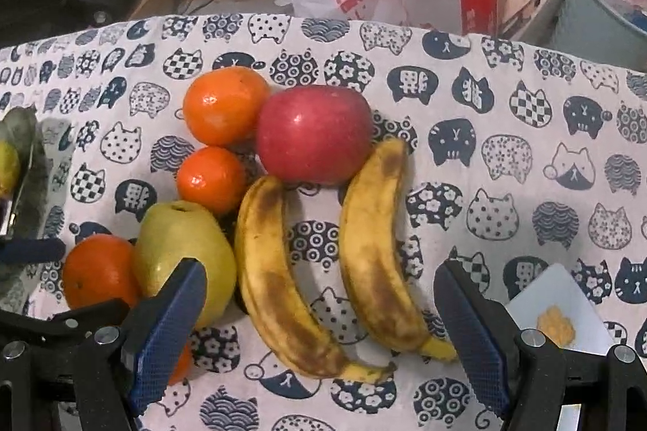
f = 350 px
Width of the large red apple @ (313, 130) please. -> roughly 2.8 inches
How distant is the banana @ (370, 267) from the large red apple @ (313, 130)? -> roughly 3.3 inches
